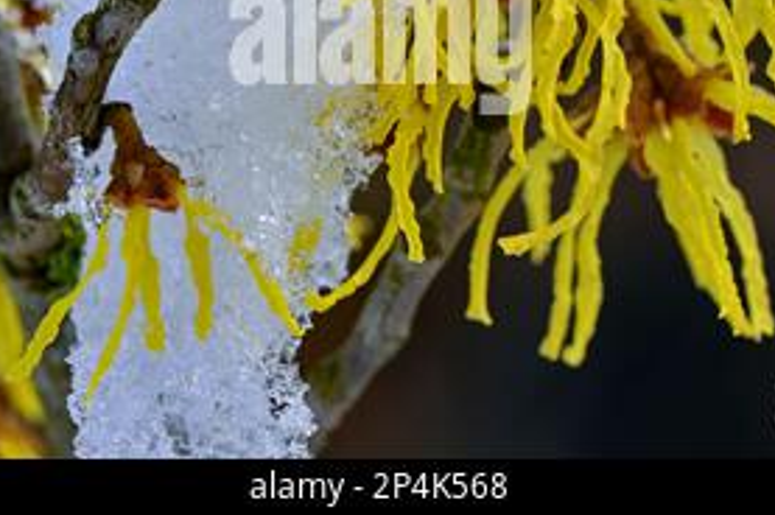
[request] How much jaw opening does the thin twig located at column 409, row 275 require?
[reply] 0.3 cm
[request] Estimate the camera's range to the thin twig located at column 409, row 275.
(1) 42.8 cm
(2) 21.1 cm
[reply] 2
